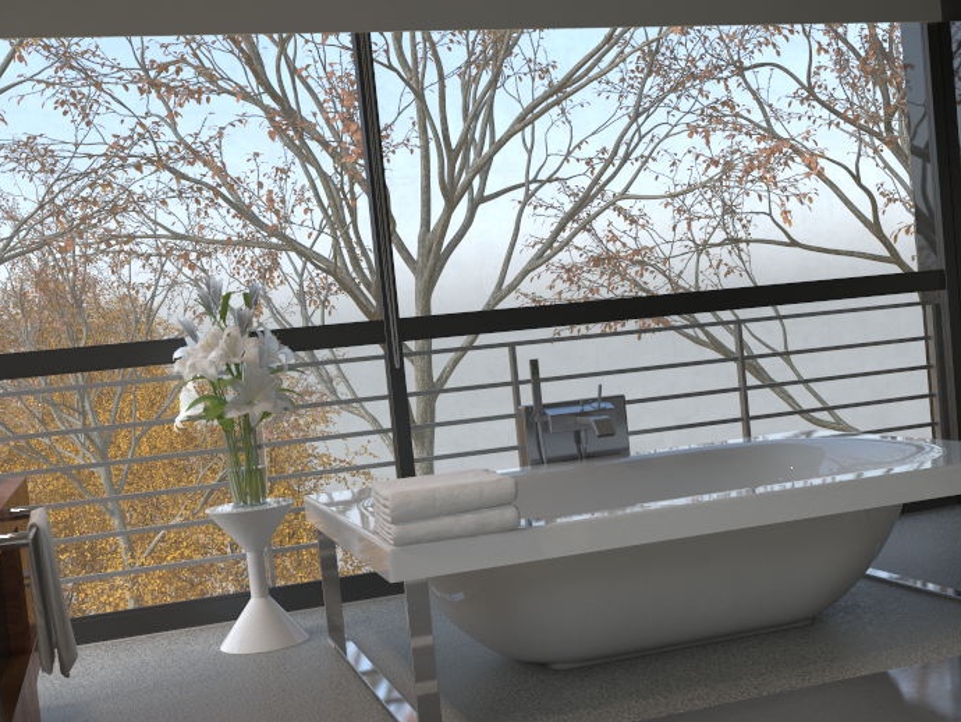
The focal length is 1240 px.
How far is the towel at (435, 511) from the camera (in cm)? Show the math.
Edges: (372, 514), (516, 494)
Physical size ≈ 36.4 cm
Size in pixels = √((516 - 372)² + (514 - 494)²) = 145 px
Distance = focal length × physical size / size in pixels = 1240 × 36.4 / 145 = 311.3 cm
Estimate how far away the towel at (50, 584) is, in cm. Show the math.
Edges: (41, 507), (64, 676)
Physical size ≈ 38.1 cm
Size in pixels = √((64 - 41)² + (676 - 507)²) = 171 px
Distance = focal length × physical size / size in pixels = 1240 × 38.1 / 171 = 276.3 cm
